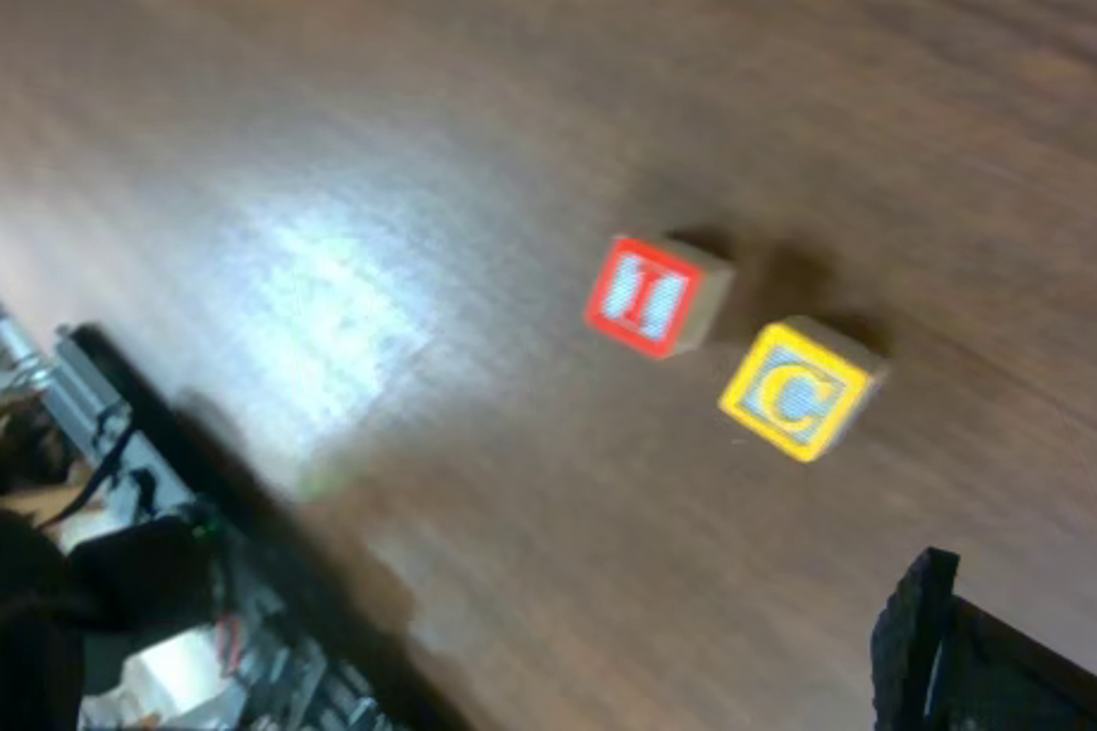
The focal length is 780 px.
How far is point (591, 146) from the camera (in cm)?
27.7
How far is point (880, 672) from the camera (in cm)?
9.4
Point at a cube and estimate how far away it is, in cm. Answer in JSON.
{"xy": [809, 376], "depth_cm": 21.3}
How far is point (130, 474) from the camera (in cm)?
46.9
